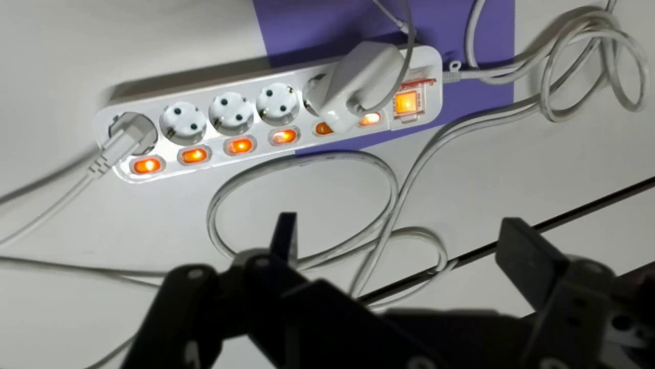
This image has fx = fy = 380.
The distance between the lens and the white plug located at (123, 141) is 30 centimetres.
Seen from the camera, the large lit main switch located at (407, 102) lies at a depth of 36 centimetres.
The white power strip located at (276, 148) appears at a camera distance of 36 centimetres.
